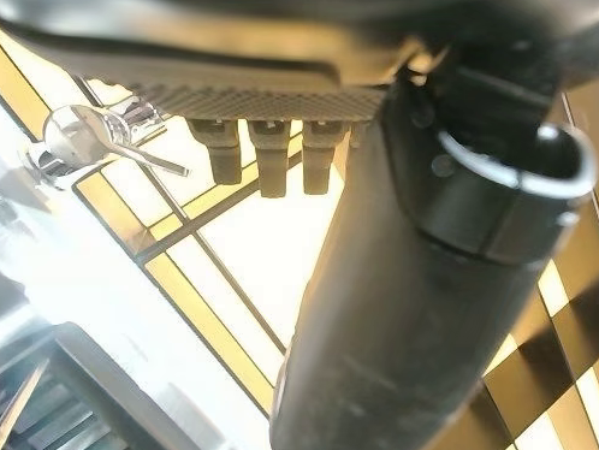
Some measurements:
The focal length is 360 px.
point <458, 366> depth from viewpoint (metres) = 0.065
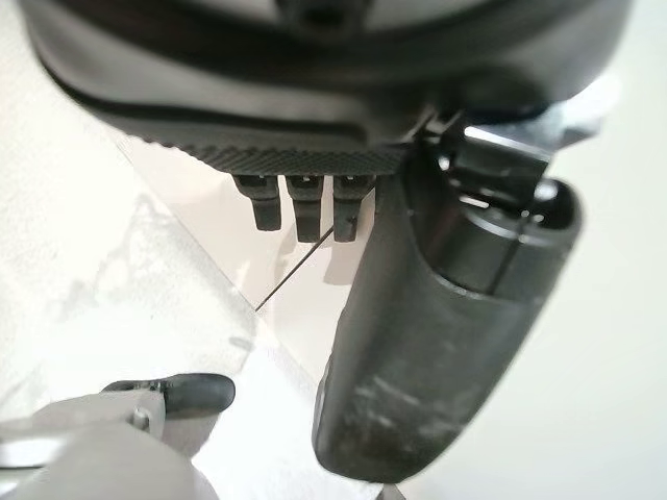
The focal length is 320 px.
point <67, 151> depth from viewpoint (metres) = 0.531
